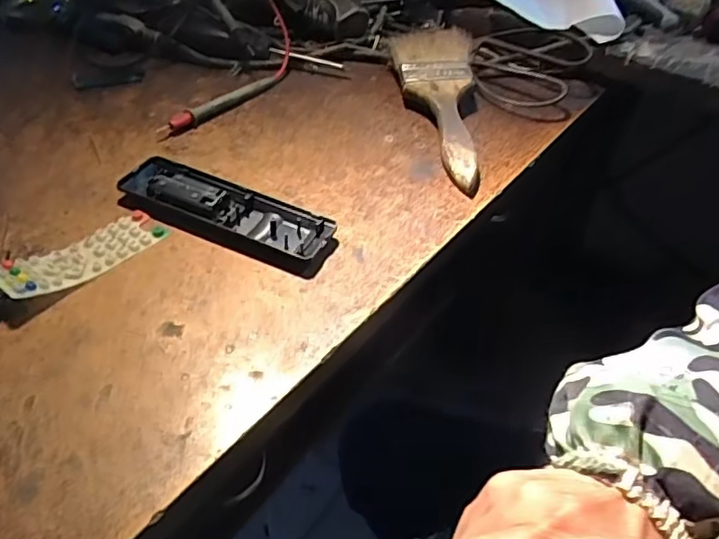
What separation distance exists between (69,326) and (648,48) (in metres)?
0.53

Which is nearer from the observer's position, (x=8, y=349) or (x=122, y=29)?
(x=8, y=349)

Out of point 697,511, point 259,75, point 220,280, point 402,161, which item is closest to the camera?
point 697,511

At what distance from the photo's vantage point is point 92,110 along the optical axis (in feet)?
1.49

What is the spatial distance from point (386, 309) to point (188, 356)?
0.11 metres

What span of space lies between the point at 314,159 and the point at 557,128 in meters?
0.21

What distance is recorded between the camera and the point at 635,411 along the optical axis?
0.29 metres

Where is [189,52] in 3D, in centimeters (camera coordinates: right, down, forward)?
(-15.2, -19.3, 52.6)

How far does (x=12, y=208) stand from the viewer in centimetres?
36.9

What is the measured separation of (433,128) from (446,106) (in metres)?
0.02

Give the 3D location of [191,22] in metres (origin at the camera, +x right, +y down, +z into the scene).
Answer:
(-0.148, -0.218, 0.521)

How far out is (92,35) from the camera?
1.783ft

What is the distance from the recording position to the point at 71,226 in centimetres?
36.2

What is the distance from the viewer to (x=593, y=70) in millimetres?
539

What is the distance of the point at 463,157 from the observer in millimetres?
427

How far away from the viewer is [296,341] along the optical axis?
31.3cm

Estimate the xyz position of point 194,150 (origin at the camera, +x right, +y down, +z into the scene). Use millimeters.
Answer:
(-120, -87, 429)

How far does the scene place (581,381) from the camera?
13.03 inches

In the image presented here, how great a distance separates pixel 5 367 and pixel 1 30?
40.0cm

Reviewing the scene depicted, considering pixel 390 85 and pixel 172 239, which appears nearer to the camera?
pixel 172 239

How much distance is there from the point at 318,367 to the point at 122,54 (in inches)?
15.12

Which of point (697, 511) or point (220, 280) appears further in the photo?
point (220, 280)

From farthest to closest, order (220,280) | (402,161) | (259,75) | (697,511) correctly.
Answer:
(259,75) → (402,161) → (220,280) → (697,511)
